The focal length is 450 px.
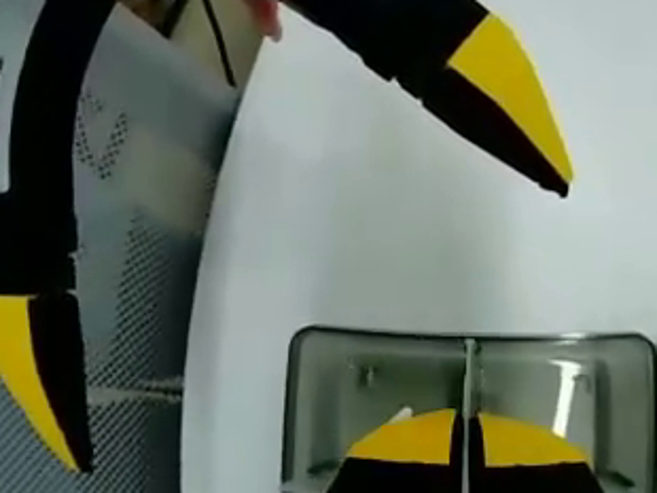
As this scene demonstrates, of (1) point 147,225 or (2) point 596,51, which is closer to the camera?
(2) point 596,51

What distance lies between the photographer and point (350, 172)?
0.700ft

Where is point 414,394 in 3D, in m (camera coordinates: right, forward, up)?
(0.031, 0.169, -0.059)

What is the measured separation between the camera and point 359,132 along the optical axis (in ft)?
0.721

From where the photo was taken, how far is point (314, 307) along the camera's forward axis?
0.648 ft

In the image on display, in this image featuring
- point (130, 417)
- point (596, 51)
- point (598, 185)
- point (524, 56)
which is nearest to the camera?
point (524, 56)

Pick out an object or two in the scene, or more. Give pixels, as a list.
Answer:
- clear divider (467, 396)

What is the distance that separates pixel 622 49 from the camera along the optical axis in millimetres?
185

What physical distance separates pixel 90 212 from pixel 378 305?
0.155 metres

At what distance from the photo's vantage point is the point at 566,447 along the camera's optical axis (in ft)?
0.263

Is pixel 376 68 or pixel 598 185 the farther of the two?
pixel 598 185

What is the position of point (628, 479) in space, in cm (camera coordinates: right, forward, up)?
(9.4, 11.3, -8.4)

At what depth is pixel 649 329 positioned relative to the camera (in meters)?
0.143

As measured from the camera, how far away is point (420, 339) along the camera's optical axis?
0.433 feet

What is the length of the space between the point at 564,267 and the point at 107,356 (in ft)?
0.766

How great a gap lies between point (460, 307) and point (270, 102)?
0.156 m

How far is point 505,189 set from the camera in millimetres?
183

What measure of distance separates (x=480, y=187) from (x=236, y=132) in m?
0.140
